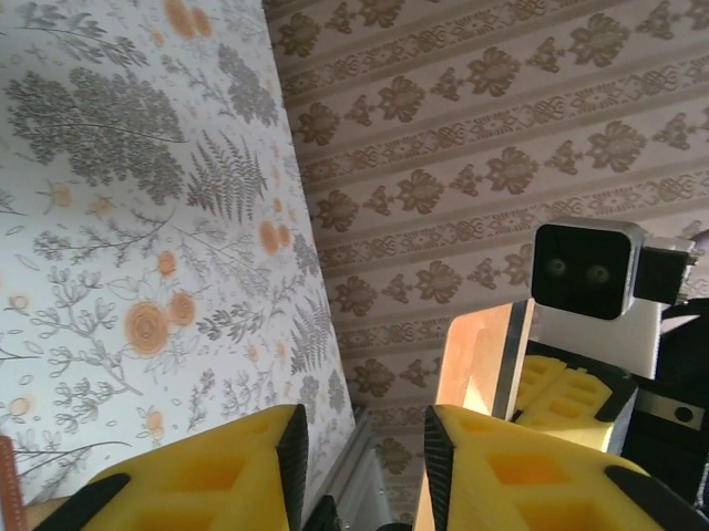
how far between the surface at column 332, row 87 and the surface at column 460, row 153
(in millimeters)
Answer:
approximately 224 millimeters
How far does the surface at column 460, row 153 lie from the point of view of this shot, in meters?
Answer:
approximately 0.631 meters
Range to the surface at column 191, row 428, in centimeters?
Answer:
approximately 33.5 centimeters
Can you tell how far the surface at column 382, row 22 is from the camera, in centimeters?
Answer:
approximately 63.8 centimeters
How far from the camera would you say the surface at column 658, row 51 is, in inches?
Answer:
approximately 21.5 inches
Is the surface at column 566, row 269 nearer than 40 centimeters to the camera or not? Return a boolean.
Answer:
true
